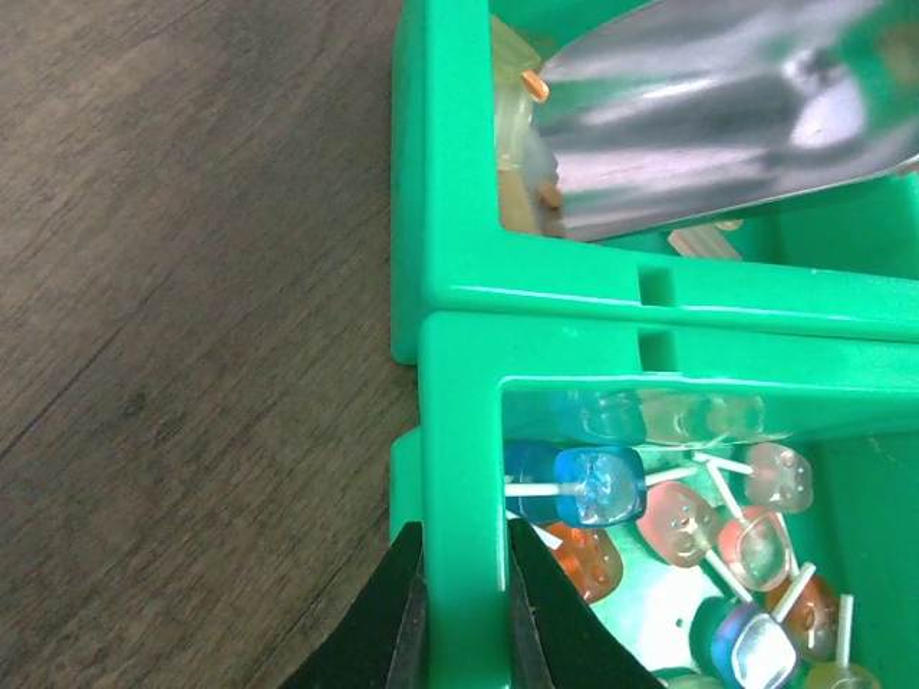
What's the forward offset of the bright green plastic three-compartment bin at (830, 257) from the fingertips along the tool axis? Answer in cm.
10.4 cm

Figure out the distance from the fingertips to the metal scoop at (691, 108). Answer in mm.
125 mm

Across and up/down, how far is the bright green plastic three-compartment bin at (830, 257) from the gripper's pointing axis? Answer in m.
right: 0.117 m; up: 0.023 m

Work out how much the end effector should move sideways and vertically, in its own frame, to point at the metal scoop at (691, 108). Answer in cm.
right: 5.8 cm; up: 6.7 cm

